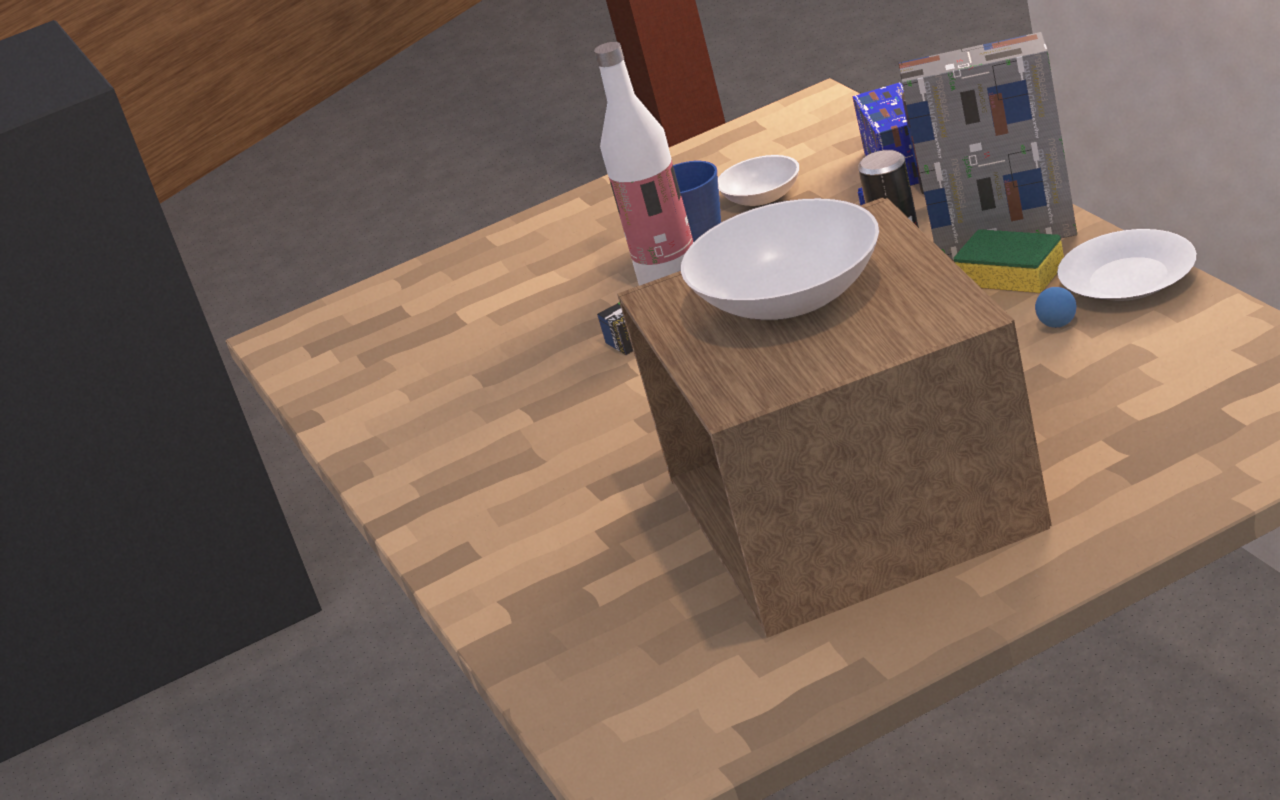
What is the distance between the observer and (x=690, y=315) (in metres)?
2.05

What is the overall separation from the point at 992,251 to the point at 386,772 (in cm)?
135.0

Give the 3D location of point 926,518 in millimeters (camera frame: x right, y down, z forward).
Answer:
(257, 106, 1967)

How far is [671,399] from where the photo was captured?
2.19 m

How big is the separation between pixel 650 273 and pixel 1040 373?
536 millimetres

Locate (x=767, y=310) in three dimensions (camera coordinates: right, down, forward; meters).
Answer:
(0.114, -0.080, 1.958)

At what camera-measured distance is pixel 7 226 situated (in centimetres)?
319.0

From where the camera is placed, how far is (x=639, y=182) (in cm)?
251.2

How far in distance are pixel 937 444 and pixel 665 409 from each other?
1.149 feet

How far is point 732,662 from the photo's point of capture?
1958mm

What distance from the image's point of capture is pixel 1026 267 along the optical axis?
7.751 ft

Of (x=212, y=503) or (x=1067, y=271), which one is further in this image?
(x=212, y=503)

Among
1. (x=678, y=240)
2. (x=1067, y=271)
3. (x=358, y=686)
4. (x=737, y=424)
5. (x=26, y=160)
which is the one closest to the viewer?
(x=737, y=424)

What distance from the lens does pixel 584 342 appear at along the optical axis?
8.310ft

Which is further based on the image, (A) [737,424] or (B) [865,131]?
(B) [865,131]

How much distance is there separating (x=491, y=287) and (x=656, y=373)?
23.21 inches

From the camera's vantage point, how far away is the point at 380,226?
4933 millimetres
